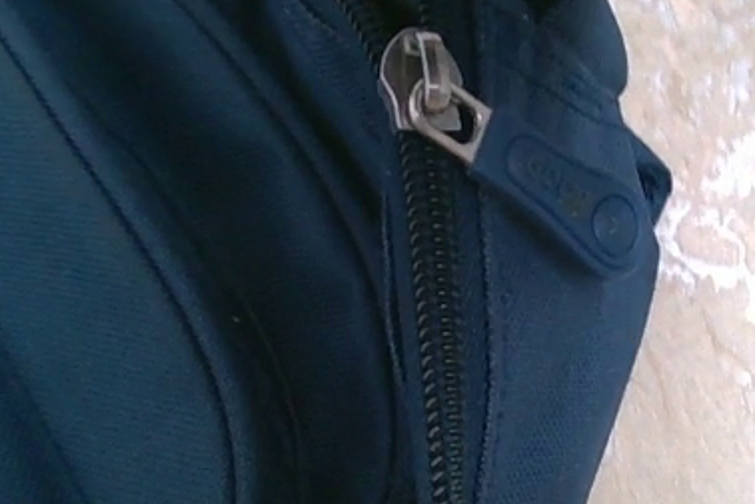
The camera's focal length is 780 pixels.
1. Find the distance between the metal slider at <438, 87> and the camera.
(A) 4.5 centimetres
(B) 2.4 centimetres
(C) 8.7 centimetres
C
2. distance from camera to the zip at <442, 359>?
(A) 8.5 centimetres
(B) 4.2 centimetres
A
